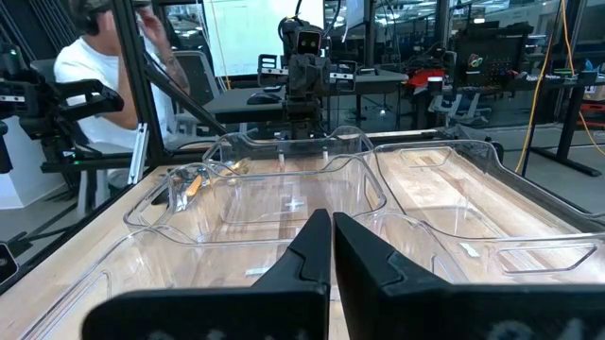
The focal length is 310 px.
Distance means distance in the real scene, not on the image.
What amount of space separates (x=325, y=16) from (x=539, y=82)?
1.85 metres

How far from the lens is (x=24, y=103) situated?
62.9 centimetres

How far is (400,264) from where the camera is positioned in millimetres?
67

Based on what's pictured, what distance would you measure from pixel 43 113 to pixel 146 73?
25.1cm

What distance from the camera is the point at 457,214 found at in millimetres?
462

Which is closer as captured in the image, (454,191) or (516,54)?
(454,191)

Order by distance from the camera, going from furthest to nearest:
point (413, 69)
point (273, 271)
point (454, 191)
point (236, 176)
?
point (413, 69) → point (236, 176) → point (454, 191) → point (273, 271)

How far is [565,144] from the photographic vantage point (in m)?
2.74

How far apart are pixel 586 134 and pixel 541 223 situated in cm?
374.5

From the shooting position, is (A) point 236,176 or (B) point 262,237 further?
(A) point 236,176

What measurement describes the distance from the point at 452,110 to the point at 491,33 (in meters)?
1.32

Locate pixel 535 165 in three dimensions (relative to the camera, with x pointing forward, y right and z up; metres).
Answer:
(2.740, 2.056, 0.029)

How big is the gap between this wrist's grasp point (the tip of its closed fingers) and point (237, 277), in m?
0.28

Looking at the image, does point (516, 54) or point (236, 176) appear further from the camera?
point (516, 54)

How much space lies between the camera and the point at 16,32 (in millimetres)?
2153

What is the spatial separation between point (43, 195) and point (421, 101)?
3.36 meters

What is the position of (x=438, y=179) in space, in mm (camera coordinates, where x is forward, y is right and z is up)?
(582, 247, -21)

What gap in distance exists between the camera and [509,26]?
6.588 feet

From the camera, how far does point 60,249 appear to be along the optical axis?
0.42 m

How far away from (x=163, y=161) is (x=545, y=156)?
11.217 ft

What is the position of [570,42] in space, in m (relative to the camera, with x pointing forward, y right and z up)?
(2.802, 2.428, 1.179)

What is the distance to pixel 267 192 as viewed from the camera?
22.30 inches

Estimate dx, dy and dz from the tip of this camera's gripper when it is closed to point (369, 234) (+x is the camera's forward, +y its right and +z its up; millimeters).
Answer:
(-26, 6, 1)

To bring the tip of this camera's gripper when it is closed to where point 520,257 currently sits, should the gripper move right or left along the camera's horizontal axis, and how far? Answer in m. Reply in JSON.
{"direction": "right", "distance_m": 0.244}

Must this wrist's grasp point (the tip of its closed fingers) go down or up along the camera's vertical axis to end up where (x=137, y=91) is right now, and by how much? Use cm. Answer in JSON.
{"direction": "up", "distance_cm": 19.6}

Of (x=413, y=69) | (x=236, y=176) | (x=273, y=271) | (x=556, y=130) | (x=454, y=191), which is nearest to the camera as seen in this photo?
(x=273, y=271)

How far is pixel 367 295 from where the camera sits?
0.07m
